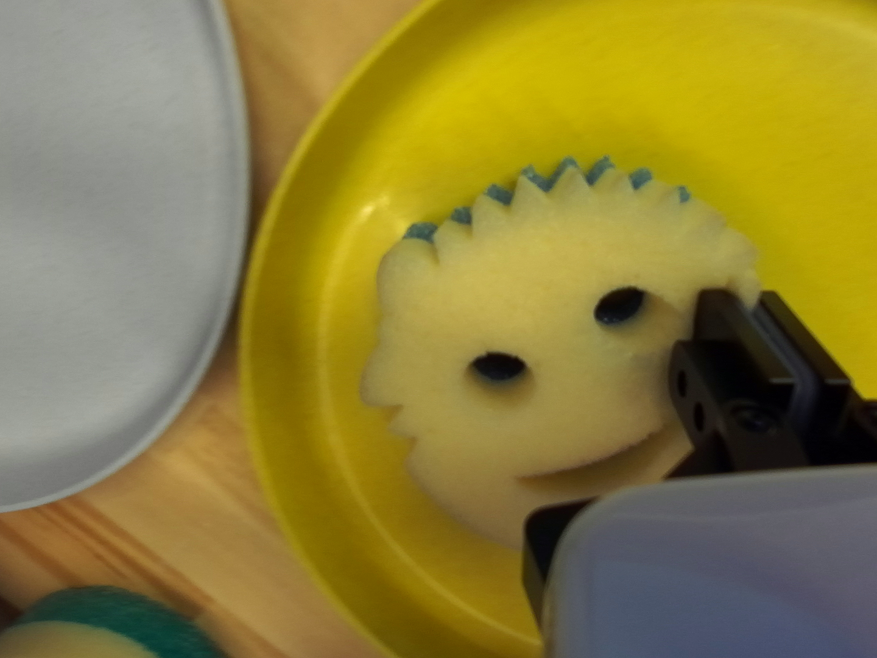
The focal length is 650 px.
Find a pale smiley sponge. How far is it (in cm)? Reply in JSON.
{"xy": [549, 268], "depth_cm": 14.9}
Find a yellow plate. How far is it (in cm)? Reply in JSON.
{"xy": [318, 367], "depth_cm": 20.7}
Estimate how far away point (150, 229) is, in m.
0.20
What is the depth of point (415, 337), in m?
0.16
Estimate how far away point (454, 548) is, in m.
0.23
